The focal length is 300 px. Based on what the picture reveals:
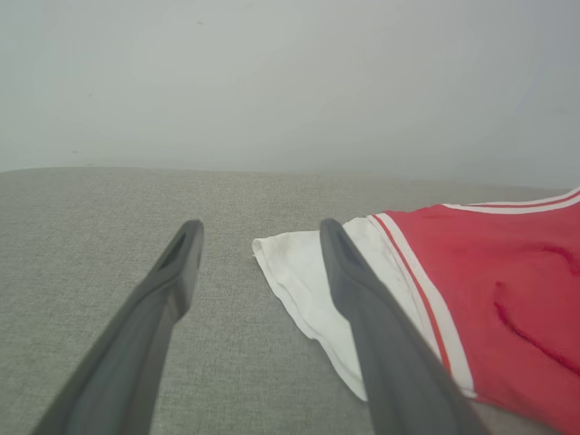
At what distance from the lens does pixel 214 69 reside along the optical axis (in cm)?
47.6

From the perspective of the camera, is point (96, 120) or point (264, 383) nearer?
point (264, 383)

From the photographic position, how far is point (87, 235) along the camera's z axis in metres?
0.24

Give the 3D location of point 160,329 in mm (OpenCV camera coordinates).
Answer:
(-31, 26, 68)

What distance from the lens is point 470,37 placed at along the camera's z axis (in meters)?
0.47

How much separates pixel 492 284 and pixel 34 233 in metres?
0.37

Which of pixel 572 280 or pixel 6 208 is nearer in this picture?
pixel 572 280

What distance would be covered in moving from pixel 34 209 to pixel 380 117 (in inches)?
20.55

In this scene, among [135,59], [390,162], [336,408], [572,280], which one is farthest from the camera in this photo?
[390,162]

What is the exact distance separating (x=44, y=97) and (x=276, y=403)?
2.083 feet

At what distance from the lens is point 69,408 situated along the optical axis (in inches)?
1.94

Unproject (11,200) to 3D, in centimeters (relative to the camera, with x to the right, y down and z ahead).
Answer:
(-29.9, -1.8, 28.9)

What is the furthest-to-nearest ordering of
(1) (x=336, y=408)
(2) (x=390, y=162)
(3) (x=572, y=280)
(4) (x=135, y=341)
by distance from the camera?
(2) (x=390, y=162) > (3) (x=572, y=280) > (1) (x=336, y=408) > (4) (x=135, y=341)

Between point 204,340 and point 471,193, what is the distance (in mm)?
352

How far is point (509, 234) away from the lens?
24.4 centimetres

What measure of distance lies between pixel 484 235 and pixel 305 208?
0.510 ft

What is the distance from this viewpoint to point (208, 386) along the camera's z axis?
15.7 cm

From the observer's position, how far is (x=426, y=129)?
551mm

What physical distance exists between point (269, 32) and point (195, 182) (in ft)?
0.92

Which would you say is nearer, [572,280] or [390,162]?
[572,280]

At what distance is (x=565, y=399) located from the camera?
0.15 m

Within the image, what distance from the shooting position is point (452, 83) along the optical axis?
505mm

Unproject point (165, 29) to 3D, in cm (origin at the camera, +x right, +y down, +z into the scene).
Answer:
(-19.6, -29.7, 43.8)
